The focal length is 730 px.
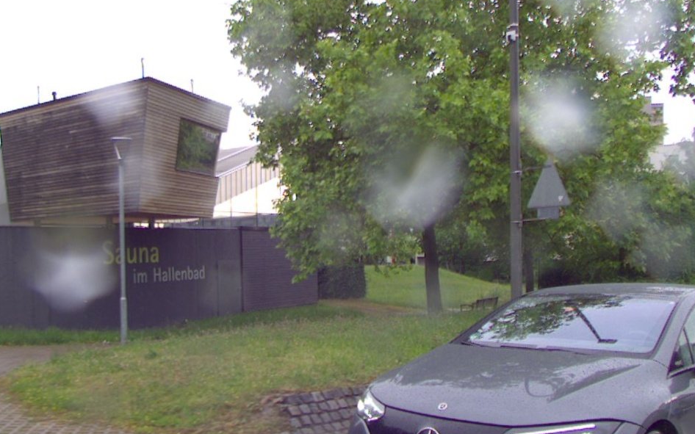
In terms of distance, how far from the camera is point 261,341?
1008cm

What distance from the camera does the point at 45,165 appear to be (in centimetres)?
2252

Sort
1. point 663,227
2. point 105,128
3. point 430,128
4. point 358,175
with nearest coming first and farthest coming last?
point 430,128, point 358,175, point 663,227, point 105,128

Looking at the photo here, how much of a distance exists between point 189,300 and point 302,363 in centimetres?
1826

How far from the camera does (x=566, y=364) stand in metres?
4.64

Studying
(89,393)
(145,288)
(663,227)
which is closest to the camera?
(89,393)

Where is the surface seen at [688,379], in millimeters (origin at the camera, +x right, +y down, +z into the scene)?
(2090, 979, 4737)

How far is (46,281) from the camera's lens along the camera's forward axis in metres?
20.4

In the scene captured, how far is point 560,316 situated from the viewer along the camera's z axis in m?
6.62

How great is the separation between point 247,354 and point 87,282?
14410mm

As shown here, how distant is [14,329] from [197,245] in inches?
392

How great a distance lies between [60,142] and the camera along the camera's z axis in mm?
22114

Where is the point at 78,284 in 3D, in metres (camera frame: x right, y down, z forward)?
(-8.21, 1.97, 21.45)

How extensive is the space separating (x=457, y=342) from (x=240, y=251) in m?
23.0

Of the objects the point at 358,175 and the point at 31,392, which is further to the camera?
the point at 358,175

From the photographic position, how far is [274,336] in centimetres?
1087

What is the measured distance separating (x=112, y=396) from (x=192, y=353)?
1.97 m

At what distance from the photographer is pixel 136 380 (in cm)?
801

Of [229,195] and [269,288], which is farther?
[229,195]

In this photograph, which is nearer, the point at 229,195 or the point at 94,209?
the point at 94,209

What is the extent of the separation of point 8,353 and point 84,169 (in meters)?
8.85

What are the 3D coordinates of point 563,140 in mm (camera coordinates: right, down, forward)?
(4060, -1366, 14654)

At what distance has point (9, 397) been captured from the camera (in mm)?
7694
